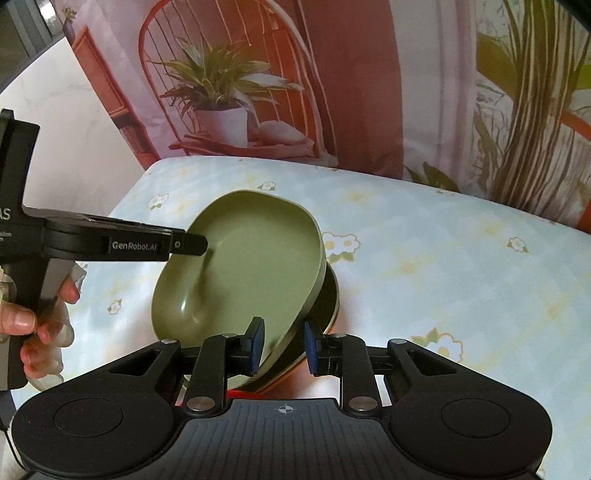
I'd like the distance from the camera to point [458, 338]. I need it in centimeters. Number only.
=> 18.5
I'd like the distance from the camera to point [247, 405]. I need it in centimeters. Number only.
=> 5.7
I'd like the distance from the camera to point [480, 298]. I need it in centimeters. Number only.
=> 19.7
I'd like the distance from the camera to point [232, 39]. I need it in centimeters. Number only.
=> 31.7
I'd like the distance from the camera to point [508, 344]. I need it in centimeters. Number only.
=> 16.4
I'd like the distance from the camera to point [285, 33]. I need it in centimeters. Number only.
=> 27.9
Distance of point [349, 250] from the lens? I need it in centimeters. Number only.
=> 26.8
